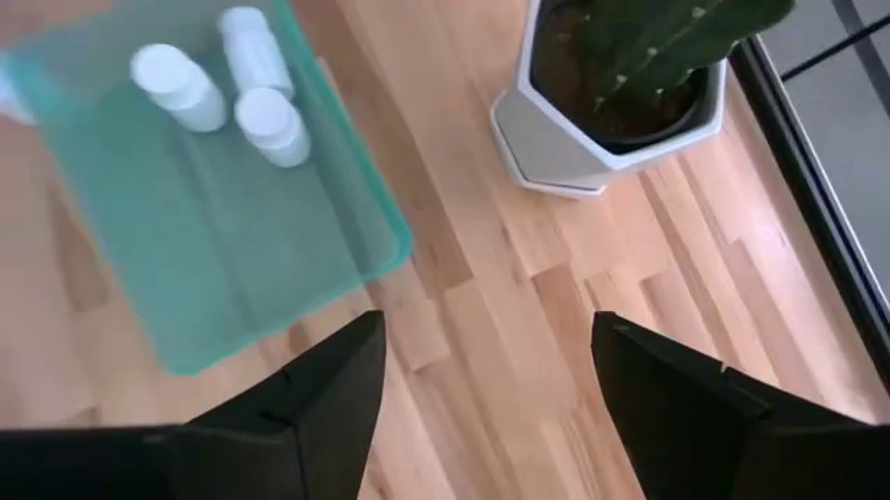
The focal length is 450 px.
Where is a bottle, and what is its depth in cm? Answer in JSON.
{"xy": [168, 75], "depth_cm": 30.3}
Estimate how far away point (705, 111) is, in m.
0.279
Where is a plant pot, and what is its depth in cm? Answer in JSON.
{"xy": [561, 164], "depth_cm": 31.0}
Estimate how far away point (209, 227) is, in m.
0.364
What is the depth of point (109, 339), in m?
0.346
